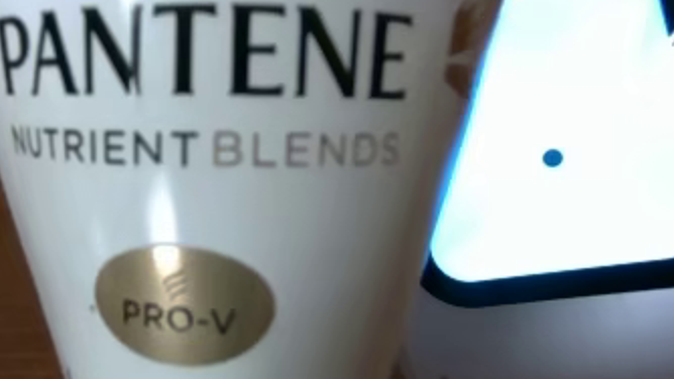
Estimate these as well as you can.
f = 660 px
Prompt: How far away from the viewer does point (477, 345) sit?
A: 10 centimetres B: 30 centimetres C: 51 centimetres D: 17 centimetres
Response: D: 17 centimetres

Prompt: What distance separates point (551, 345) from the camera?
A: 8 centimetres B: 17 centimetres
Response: B: 17 centimetres

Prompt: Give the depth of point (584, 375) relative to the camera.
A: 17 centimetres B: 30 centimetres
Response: A: 17 centimetres

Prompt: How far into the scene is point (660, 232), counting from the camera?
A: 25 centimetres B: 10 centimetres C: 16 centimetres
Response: C: 16 centimetres

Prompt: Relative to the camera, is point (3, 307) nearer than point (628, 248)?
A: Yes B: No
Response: B: No

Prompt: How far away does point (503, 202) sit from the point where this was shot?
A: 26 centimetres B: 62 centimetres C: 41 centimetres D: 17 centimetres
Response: D: 17 centimetres

